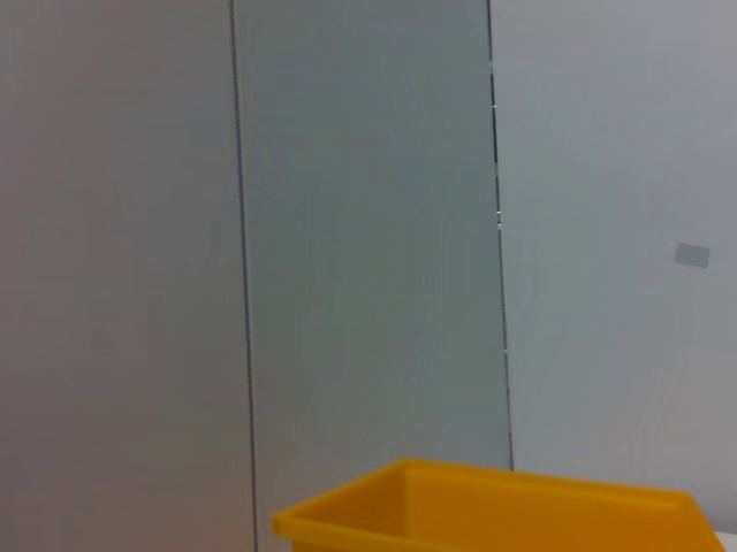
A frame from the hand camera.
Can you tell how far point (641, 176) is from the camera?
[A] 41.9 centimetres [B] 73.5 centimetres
[B] 73.5 centimetres
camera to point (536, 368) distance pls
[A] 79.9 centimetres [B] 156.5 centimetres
[A] 79.9 centimetres
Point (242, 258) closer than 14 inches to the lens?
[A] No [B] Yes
[A] No
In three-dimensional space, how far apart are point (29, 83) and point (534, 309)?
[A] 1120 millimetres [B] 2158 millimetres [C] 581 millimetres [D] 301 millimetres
[C] 581 millimetres
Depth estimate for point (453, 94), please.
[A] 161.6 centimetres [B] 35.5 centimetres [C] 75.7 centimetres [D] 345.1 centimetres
[C] 75.7 centimetres
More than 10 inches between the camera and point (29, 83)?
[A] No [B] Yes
[B] Yes
